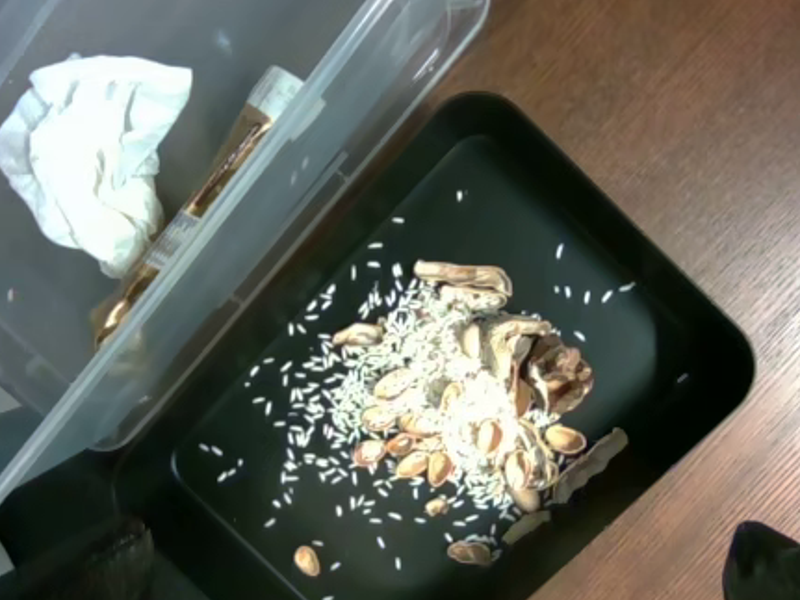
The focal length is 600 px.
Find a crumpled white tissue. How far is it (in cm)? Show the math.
Position in the image: (97, 134)
Opposite edges: (63, 245), (105, 57)
Apparent size = sqrt((105 - 63)^2 + (245 - 57)^2) = 193 px
Actual size ≈ 9.1 cm
Depth = focal length * actual size / apparent size = 600 * 9.1 / 193 = 28.3 cm
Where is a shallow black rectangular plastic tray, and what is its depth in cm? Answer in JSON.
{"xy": [665, 350], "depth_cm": 30.1}
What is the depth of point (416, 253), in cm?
30.8
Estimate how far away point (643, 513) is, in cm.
31.5
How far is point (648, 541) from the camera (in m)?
0.316
